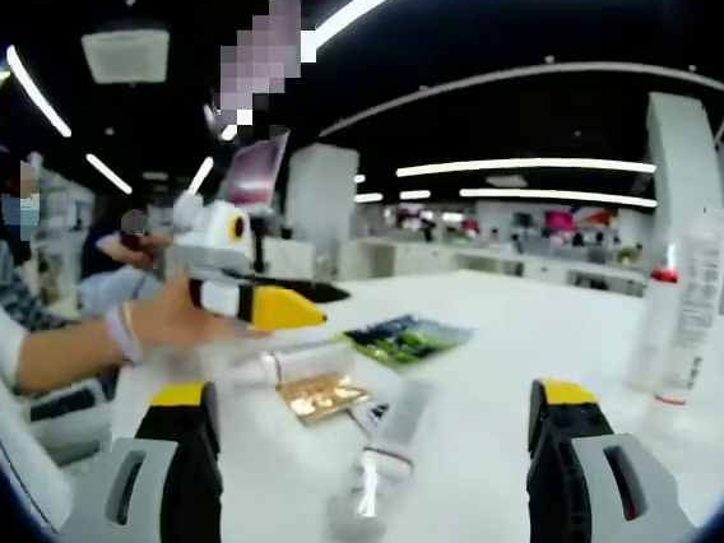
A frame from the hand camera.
What's farther from the viewpoint: pixel column 465, row 307 or pixel column 570, row 134?
Pixel column 570, row 134.
How far would I have to move to get from pixel column 467, row 398 to pixel column 380, row 402 in a straight line?
7.8 centimeters.
How far does the camera sit from pixel column 380, row 402?
21.0 centimeters.
Which is the far one, pixel column 315, row 400 or pixel column 302, row 170?
Pixel column 302, row 170.
Estimate the real-world distance between pixel column 302, row 170 and pixel column 315, row 400.
436.7 centimeters.
